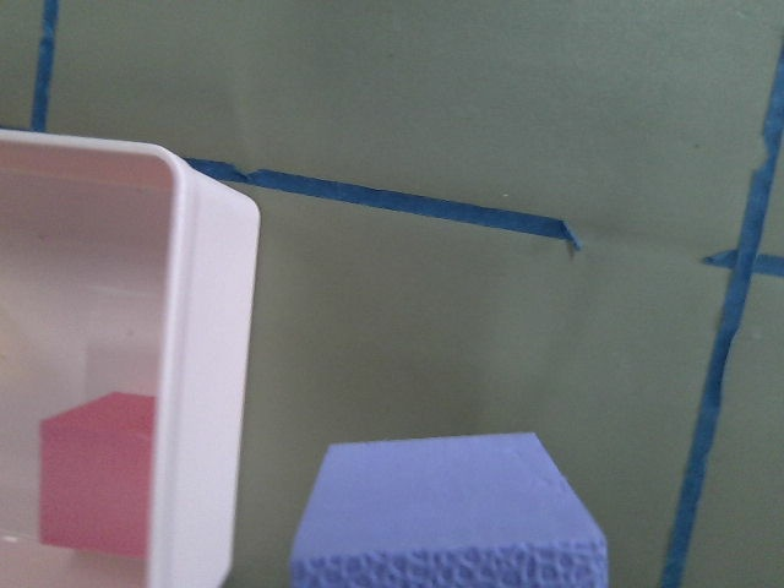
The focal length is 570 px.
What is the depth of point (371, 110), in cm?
30.5
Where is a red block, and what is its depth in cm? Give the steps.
Position in the image: (96, 446)
Edge pixels: (90, 549), (98, 400)
Span in pixels = sqrt((98 - 90)**2 + (549 - 400)**2) = 149 px
Physical span ~ 7.6 cm
Depth = focal length * physical span / span in pixels = 570 * 7.6 / 149 = 29.1 cm
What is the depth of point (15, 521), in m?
0.35
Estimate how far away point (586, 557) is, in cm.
10.9
